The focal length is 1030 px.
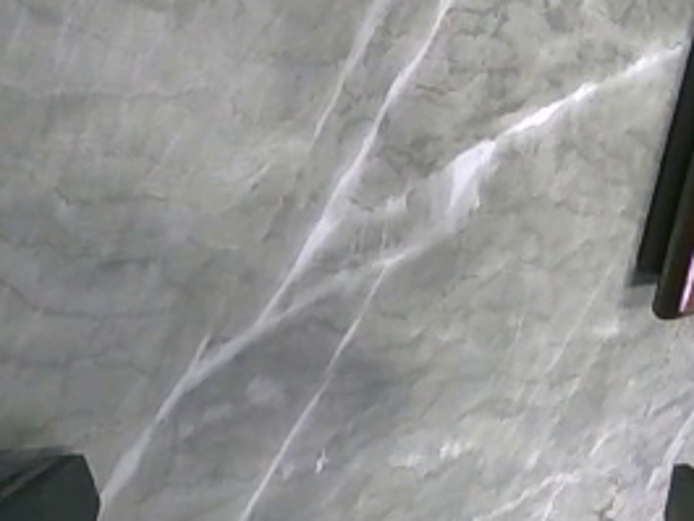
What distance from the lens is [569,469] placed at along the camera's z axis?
261mm

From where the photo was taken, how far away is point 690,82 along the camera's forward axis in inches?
9.31

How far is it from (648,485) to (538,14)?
0.534ft

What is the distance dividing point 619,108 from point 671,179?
29mm

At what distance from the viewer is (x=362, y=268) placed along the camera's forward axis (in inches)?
7.21

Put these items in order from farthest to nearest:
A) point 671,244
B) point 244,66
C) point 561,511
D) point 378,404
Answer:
1. point 561,511
2. point 671,244
3. point 378,404
4. point 244,66

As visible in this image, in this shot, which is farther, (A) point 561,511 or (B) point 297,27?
(A) point 561,511

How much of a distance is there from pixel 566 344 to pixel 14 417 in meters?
0.137

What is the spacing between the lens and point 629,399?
272 mm

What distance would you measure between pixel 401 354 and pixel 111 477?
0.064 meters

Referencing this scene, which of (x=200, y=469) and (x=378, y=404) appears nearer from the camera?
(x=200, y=469)

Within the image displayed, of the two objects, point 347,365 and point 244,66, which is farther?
point 347,365

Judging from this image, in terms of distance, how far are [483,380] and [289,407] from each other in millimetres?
56

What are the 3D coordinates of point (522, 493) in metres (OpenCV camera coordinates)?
(0.043, 0.057, 0.247)

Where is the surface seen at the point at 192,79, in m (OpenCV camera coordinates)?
(-0.021, -0.025, 0.148)

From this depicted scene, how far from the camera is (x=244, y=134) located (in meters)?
0.157

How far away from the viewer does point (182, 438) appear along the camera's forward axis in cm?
16.6

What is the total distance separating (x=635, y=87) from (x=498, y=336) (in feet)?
0.205

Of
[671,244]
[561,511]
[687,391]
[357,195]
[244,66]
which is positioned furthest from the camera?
[687,391]

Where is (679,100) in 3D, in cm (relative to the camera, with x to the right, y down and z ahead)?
(7.8, -3.7, 23.9)

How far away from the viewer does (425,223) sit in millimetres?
192

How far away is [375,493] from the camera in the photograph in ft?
0.675

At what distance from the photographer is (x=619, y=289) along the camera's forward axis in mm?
248
